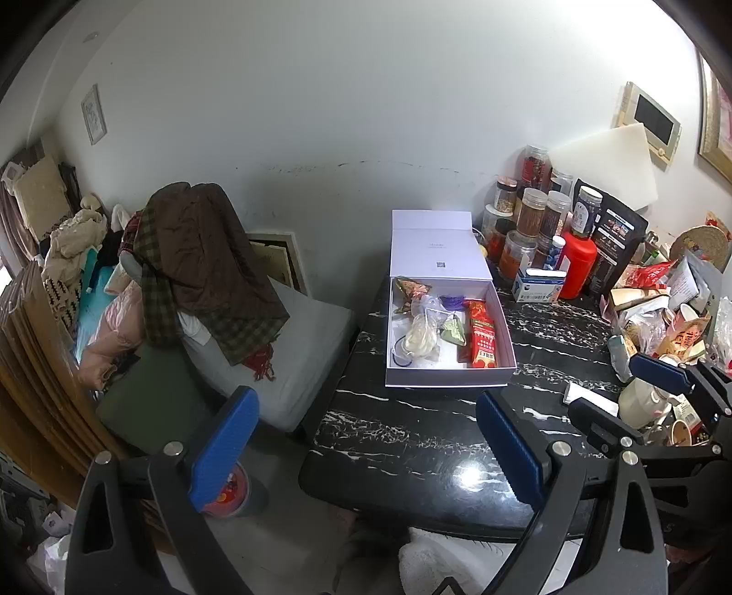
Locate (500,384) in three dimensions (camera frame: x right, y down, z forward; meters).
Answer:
(0.242, 0.134, 0.448)

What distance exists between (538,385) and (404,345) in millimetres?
270

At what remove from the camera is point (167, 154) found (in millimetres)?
896

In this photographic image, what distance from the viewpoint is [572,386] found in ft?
1.32

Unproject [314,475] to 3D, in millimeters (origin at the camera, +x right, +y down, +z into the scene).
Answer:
(-78, 253, 370)

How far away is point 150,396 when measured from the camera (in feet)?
2.36

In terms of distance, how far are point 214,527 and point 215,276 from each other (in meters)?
1.05

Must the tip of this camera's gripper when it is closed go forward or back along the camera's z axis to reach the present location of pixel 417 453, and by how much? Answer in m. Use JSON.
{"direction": "forward", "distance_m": 0.256}

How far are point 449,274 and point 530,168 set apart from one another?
14.79 inches

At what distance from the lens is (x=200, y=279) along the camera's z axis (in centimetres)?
76.1

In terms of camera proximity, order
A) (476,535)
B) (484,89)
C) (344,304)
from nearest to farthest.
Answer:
1. (476,535)
2. (484,89)
3. (344,304)

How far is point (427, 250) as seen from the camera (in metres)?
0.64

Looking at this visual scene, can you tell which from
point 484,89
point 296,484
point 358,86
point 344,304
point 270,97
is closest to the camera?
point 484,89

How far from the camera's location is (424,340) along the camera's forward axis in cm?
46.2

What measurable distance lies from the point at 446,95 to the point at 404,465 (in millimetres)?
807

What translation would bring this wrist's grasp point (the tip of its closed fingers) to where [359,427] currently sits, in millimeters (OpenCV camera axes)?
(-8, 155, 294)

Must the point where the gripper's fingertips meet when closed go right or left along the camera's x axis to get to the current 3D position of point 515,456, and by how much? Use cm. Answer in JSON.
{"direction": "right", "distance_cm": 5.2}

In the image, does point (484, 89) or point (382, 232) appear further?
point (382, 232)

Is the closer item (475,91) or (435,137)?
(475,91)

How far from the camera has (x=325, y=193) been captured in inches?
34.33

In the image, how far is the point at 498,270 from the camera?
66.1 centimetres

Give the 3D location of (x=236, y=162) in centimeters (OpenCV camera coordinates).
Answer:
(-47.7, -54.6, 86.4)

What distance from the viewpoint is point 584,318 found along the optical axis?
532mm

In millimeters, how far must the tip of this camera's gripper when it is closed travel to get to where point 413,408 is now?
345

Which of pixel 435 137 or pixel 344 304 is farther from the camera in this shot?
pixel 344 304

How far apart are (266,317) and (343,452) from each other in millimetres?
676

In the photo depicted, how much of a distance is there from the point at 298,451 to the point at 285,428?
42.4 centimetres
